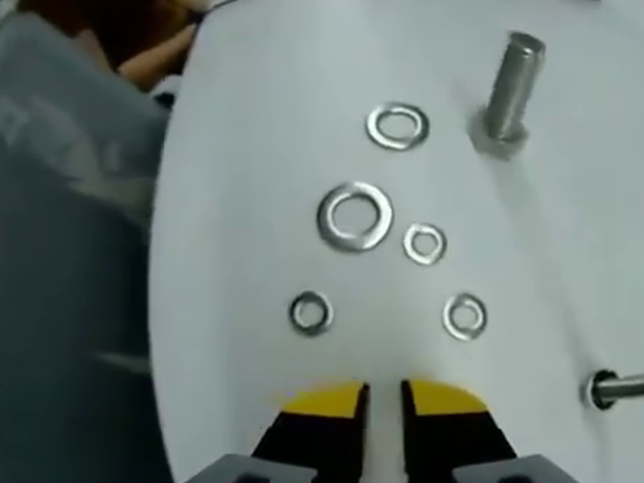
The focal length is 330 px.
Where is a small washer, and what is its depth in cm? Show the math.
Location: (389, 110)
Edge pixels: (366, 126), (428, 126)
Size in the image = 428 - 366 = 62 px
Physical size ≈ 3.5 cm
Depth = focal length · physical size / size in the image = 330 · 3.5 / 62 = 18.6 cm
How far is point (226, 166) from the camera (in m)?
0.18
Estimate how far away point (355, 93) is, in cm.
19.4
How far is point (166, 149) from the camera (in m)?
0.19
